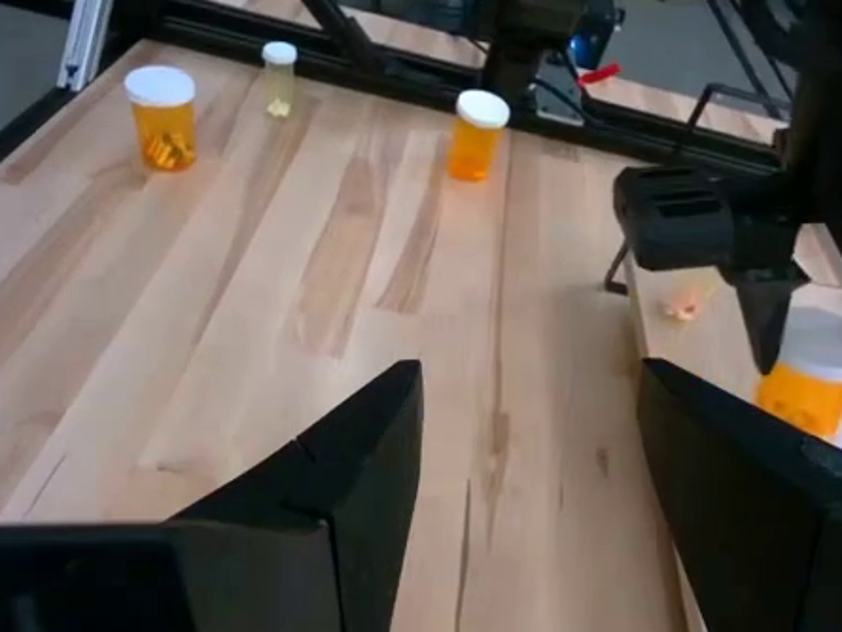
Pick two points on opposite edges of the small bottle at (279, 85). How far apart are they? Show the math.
Real size ~ 6.5 cm
Edges: (279, 42), (279, 118)
Size in pixels = 118 - 42 = 76 px
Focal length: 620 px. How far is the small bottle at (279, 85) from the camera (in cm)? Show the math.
Depth = focal length * real size / size in pixels = 620 * 6.5 / 76 = 53.0 cm
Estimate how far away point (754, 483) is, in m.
0.07
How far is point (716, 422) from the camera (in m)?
0.08
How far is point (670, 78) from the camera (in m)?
3.07
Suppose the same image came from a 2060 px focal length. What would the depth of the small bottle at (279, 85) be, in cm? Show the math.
Depth = focal length * real size / size in pixels = 2060 * 6.5 / 76 = 176.2 cm
